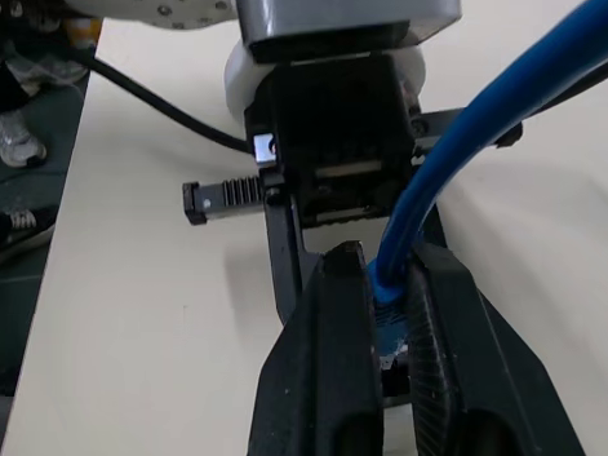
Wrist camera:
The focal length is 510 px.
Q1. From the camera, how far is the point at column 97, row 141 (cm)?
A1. 24 cm

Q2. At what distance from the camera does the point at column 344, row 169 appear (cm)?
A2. 13 cm

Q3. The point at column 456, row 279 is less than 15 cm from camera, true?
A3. yes

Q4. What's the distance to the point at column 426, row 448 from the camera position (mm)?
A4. 70 mm

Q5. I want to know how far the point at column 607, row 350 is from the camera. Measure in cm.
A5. 16 cm

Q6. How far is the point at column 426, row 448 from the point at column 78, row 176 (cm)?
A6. 21 cm

